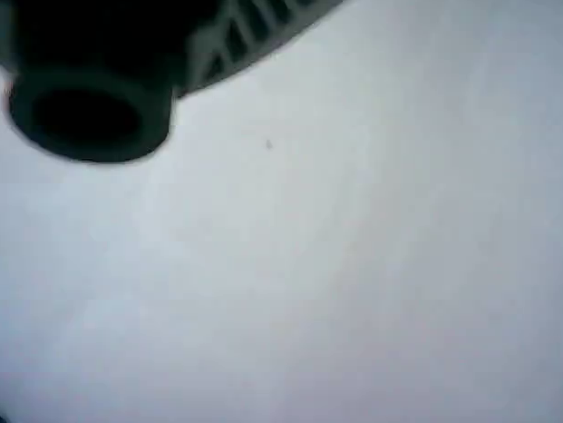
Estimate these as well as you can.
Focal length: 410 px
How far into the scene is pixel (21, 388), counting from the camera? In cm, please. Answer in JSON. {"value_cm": 26.8}
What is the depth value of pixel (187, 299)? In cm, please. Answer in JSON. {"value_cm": 25.9}
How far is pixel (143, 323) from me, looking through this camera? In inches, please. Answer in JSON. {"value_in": 10.3}
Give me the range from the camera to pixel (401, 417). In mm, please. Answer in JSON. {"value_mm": 279}
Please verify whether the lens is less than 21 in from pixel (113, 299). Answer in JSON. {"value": true}
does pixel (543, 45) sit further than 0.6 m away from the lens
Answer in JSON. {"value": false}
